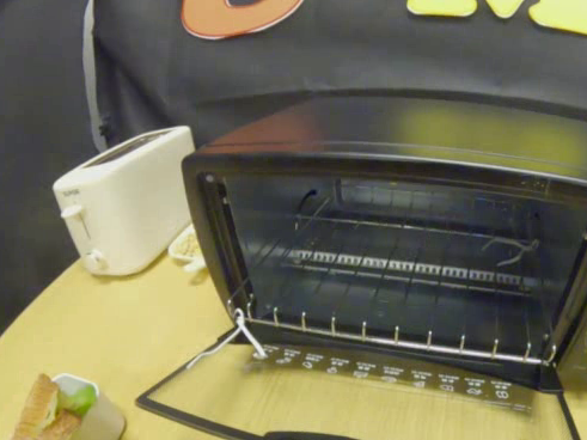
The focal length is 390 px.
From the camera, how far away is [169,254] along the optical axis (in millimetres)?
546

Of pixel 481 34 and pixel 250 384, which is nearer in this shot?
pixel 250 384

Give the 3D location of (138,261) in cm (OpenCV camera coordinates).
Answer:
(-22.3, 5.1, 52.5)

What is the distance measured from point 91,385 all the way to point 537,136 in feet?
1.342

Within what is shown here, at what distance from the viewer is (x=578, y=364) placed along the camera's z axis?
0.197 meters

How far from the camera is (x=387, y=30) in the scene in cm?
55.9

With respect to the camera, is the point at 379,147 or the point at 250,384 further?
the point at 250,384

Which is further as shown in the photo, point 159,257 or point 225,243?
point 159,257

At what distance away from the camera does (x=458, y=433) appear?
0.708 ft

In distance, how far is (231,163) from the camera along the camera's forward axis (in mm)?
246

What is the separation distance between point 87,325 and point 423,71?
2.025 ft

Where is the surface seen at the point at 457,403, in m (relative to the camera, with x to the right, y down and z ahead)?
(0.118, 0.156, 0.241)

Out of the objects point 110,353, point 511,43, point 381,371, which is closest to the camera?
point 381,371

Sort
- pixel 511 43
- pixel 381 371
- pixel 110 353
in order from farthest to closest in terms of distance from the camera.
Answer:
pixel 511 43, pixel 110 353, pixel 381 371

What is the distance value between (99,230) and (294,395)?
1.192 ft

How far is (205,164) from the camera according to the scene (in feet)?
0.841

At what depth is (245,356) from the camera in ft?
1.114

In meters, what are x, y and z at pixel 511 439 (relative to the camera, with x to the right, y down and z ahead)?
(0.146, 0.174, 0.200)

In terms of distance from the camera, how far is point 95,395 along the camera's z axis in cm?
26.8

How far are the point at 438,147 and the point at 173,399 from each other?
308 millimetres

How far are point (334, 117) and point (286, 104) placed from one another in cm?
36.6

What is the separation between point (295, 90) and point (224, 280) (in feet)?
1.468

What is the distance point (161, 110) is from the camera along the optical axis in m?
0.742
